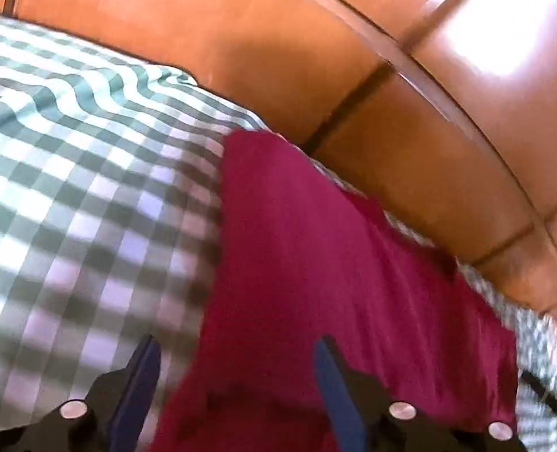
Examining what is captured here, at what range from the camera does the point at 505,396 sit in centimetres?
30.7

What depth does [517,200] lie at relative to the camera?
0.446 meters

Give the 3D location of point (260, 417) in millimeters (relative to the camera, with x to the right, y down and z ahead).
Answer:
(-6, 85, 141)

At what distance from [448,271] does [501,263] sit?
304 mm

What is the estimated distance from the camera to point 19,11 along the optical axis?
0.250m

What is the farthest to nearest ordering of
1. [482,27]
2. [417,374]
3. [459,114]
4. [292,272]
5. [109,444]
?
[459,114] > [482,27] > [417,374] > [292,272] > [109,444]

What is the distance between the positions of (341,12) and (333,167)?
189 millimetres

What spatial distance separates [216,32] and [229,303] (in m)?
0.272

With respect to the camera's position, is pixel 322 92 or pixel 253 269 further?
pixel 322 92

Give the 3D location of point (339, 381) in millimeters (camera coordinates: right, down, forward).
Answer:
(19, 45, 95)

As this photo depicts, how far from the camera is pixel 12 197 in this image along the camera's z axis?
136mm

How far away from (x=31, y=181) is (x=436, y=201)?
46.4 cm

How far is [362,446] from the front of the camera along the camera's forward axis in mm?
70

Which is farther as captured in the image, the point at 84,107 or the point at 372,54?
the point at 372,54

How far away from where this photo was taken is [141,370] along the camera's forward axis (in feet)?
0.288

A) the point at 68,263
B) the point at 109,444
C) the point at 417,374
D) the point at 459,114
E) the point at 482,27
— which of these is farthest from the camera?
the point at 459,114

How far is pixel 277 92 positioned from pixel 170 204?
0.214 metres

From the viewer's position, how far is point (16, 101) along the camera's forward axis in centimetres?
15.1

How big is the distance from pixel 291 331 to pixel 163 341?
0.060m

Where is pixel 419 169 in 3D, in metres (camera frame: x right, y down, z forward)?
(0.181, -0.073, 0.420)

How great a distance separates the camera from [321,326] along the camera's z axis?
0.169m

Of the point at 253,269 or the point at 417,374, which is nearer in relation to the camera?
the point at 253,269

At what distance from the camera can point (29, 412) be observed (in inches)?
3.88
